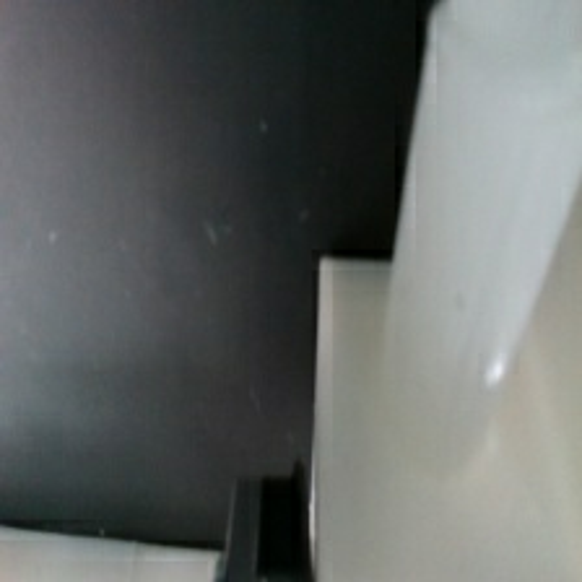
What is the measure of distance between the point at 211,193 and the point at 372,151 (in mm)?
25

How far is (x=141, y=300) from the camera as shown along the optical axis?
0.251 feet

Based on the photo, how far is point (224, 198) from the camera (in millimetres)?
65

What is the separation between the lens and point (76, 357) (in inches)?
3.35

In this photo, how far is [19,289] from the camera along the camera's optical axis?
0.08 metres

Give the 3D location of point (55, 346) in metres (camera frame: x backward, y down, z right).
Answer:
(-0.084, 0.007, -0.049)

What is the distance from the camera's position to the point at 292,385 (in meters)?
0.09

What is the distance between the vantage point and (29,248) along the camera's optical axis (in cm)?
7.2

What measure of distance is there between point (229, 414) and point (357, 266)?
0.04m

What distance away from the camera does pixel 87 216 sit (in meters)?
0.07

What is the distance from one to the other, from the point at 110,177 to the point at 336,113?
3.6 centimetres

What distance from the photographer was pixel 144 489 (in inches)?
4.24

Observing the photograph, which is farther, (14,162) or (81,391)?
(81,391)

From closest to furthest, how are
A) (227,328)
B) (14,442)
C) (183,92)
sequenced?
1. (183,92)
2. (227,328)
3. (14,442)

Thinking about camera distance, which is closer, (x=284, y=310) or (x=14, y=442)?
(x=284, y=310)

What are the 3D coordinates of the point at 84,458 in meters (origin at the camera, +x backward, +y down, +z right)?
(-0.103, 0.024, -0.053)

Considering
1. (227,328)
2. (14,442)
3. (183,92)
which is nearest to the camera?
(183,92)

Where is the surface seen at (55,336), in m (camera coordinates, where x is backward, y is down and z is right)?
(-0.083, 0.006, -0.048)

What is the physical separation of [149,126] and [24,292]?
0.04 metres

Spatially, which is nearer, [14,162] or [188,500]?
[14,162]

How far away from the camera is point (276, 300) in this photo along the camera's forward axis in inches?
2.93
